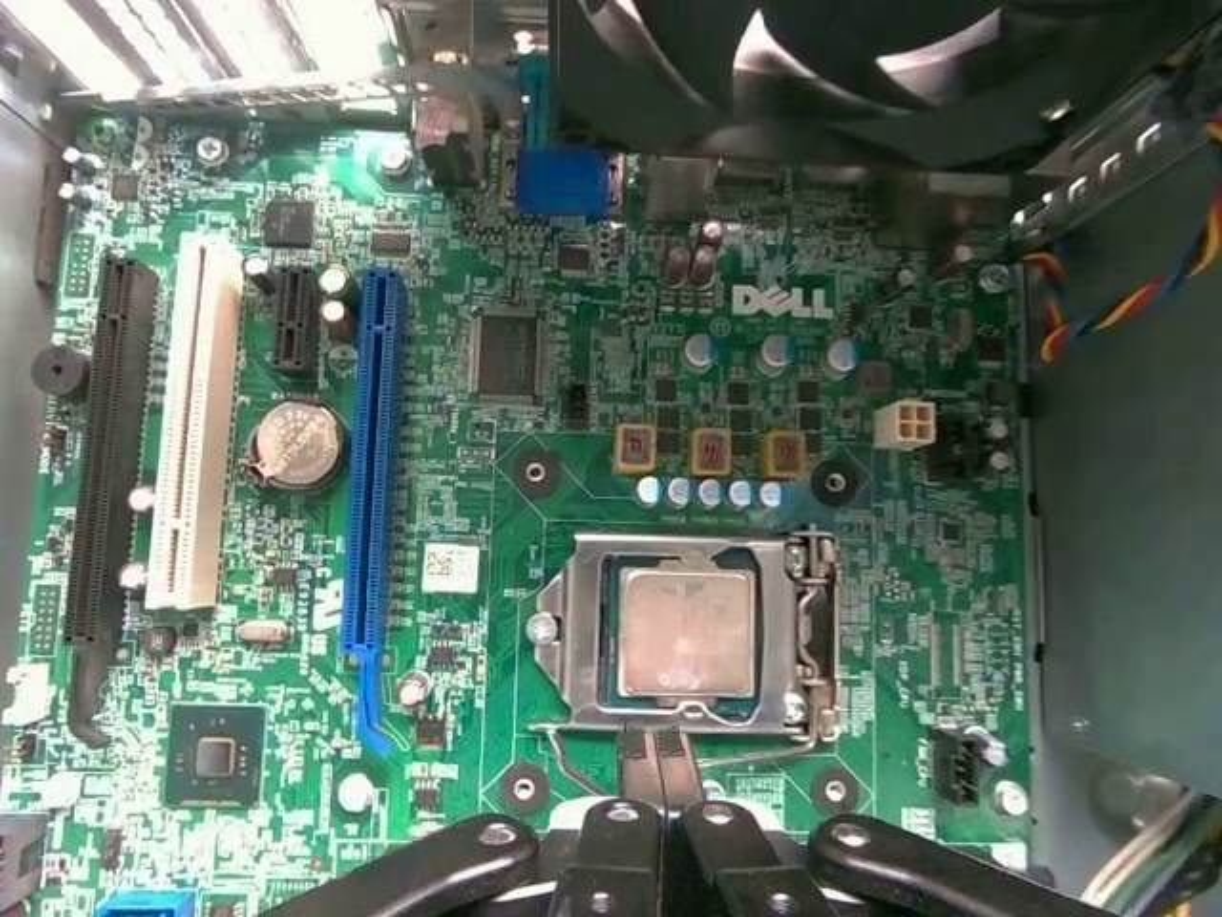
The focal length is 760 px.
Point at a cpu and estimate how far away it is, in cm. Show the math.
Location: (684, 633)
Edges: (619, 633), (755, 633)
Apparent span = 755 - 619 = 136 px
True span ≈ 3.2 cm
Distance = focal length * true span / apparent span = 760 * 3.2 / 136 = 17.9 cm
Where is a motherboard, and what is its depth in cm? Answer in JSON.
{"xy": [461, 249], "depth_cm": 19.2}
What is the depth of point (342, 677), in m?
0.178
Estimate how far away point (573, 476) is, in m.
0.187
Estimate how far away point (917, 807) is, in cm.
18.2
